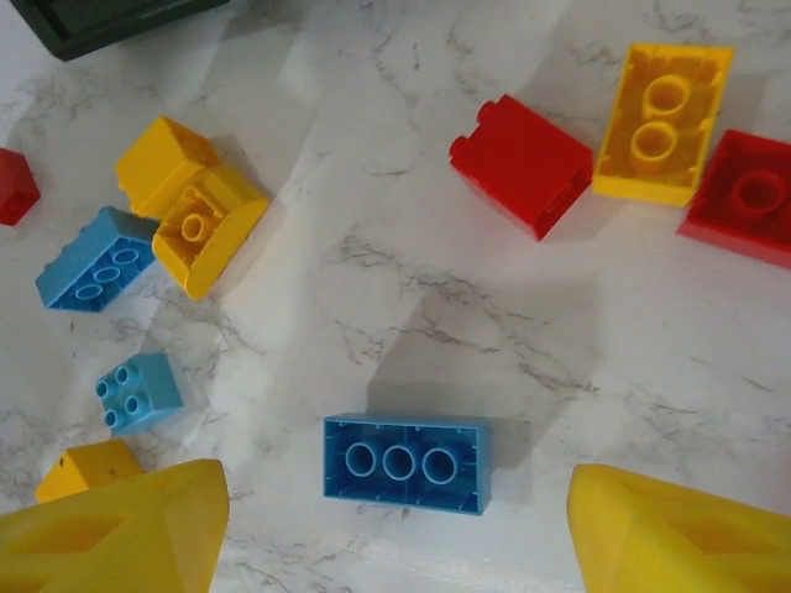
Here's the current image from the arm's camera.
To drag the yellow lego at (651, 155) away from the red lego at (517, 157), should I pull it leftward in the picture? no
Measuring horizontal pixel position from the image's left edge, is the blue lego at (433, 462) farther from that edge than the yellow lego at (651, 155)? no
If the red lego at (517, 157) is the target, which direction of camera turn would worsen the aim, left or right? left
